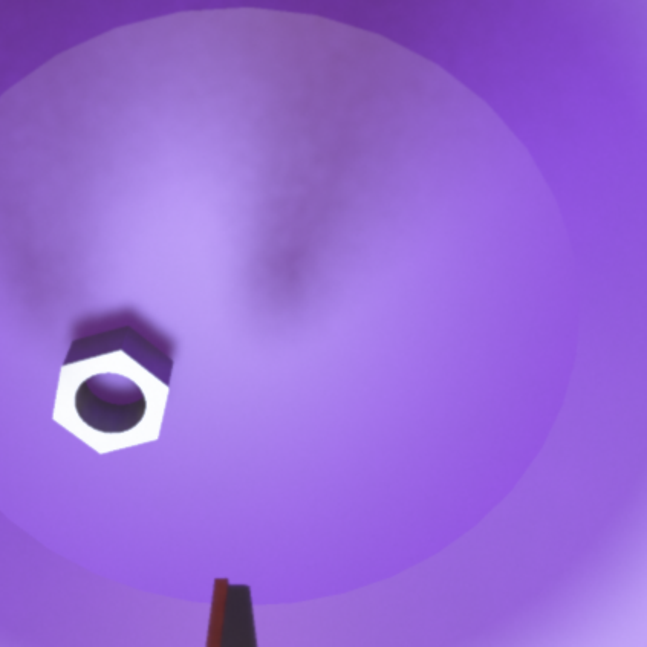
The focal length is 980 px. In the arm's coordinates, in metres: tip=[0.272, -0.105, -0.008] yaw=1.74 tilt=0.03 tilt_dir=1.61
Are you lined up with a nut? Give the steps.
Nut: at (100, 413)
Going straight down, the gripper lands at: (142, 432)
Offset right in the image ≈ -0.007 m
Offset up in the image ≈ 0.000 m
Image right, in the arm's axes = (cos(yaw), sin(yaw)) = (cos(1.74), sin(1.74)) = (-0.168, 0.986)
Image up, in the arm's axes = (-sin(yaw), cos(yaw)) = (-0.986, -0.168)
Move = offset right × image right + offset up × image up = -0.007 × (-0.168, 0.986) + 0.000 × (-0.986, -0.168) = (0.001, -0.007) m
New position = tip + move = (0.272, -0.105) + (0.001, -0.007) = (0.273, -0.112) m
Distance to move = √(0.001² + (-0.007)²) = 0.007 m
Lined up (within 0.02 m)? 0.007 < 0.02, so yes
